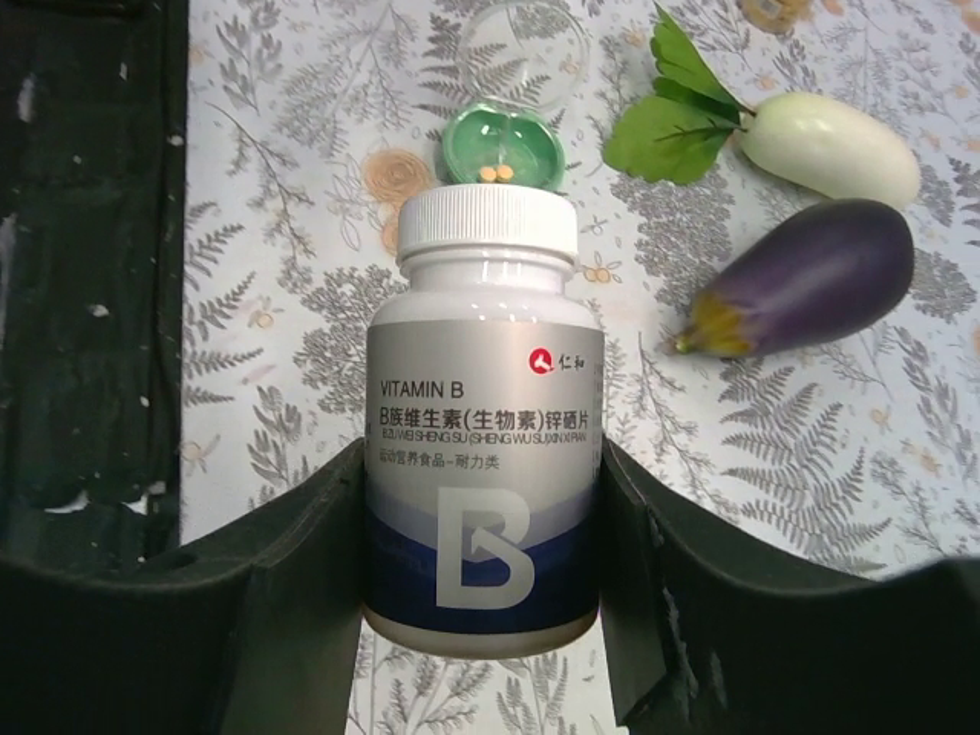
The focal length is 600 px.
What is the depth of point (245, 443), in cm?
28.2
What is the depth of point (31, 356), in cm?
27.5
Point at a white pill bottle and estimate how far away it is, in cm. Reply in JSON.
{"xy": [484, 417], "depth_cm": 10.5}
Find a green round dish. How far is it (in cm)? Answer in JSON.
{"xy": [484, 137], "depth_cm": 36.8}
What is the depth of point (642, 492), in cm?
10.6
